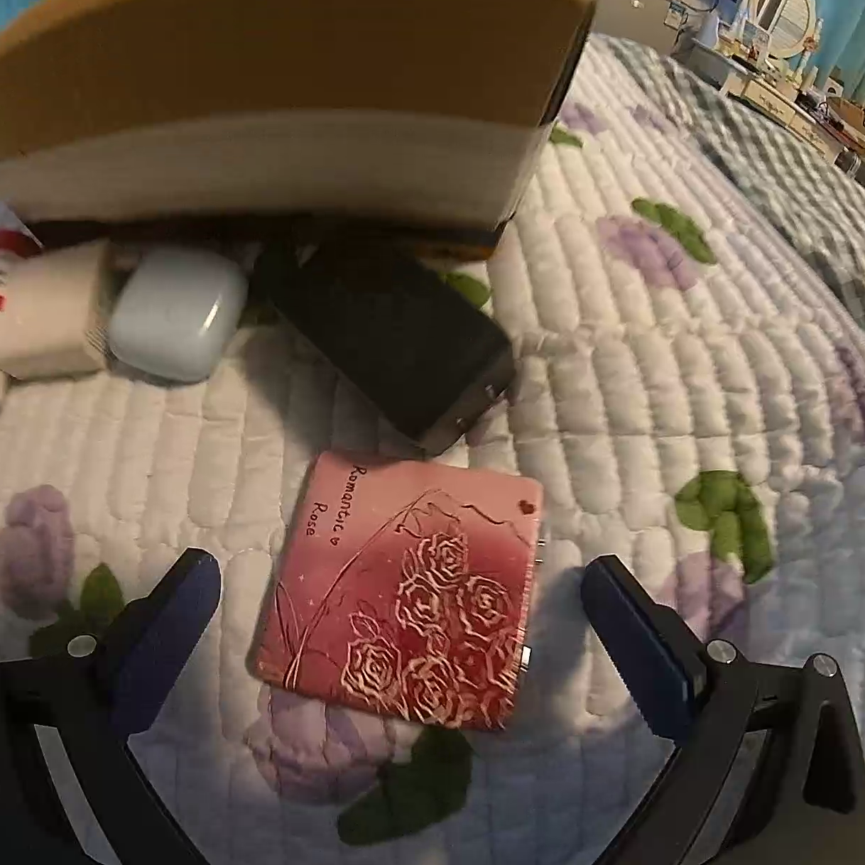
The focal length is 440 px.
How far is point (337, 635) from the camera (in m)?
0.100
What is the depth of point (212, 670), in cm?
10.0
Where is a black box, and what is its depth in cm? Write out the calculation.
Pixel: (397, 342)
Endpoints: (338, 370), (435, 271)
Size in pixels = √((435 − 338)² + (370 − 271)²) = 139 px
Real size ≈ 3.7 cm
Distance from the camera = focal length × real size / size in pixels = 440 × 3.7 / 139 = 11.7 cm
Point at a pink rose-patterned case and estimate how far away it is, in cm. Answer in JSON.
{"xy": [411, 591], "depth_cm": 10.5}
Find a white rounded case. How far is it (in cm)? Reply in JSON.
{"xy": [177, 314], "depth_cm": 12.8}
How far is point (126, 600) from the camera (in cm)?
10.6
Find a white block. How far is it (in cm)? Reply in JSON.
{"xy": [56, 321], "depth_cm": 11.9}
